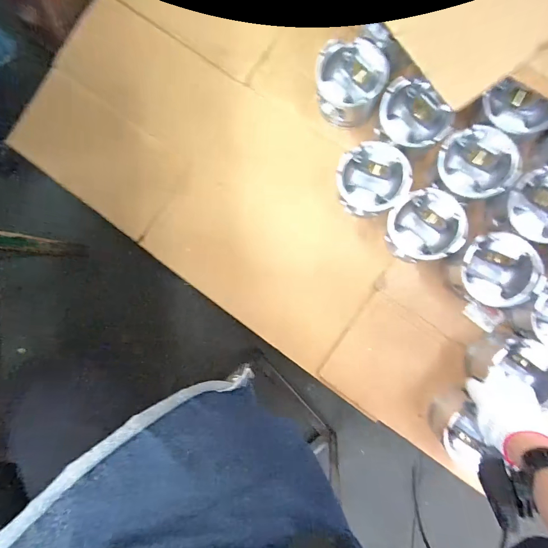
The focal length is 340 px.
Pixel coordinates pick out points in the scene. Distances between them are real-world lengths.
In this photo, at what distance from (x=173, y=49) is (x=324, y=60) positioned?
0.308 meters

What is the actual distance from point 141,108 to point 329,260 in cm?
49.0

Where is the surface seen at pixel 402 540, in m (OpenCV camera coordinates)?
(0.264, 0.550, 0.702)

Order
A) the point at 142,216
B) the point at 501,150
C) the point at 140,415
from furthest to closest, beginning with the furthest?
the point at 142,216, the point at 501,150, the point at 140,415

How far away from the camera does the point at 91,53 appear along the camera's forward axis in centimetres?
68.6

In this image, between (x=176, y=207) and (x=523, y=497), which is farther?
(x=176, y=207)

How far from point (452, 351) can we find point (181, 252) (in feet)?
1.773

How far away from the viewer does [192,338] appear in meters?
0.818

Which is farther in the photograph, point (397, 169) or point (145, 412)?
point (397, 169)

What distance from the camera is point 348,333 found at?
0.644 metres

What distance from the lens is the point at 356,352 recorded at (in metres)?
0.642

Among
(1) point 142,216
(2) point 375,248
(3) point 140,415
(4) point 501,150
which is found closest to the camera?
(3) point 140,415

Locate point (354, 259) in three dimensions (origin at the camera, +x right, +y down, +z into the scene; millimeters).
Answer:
(154, -28, 650)

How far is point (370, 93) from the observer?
21.63 inches

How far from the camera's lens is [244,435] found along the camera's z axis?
15.04 inches

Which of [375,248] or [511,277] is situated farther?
[375,248]

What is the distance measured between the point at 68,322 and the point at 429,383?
2.946ft

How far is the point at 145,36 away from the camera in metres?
0.669

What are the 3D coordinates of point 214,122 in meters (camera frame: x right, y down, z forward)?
(-0.116, -0.292, 0.658)

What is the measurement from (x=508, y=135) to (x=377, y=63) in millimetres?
233

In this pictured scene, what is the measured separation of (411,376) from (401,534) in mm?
364

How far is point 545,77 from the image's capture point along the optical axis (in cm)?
50.7

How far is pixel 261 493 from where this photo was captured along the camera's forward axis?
326 mm
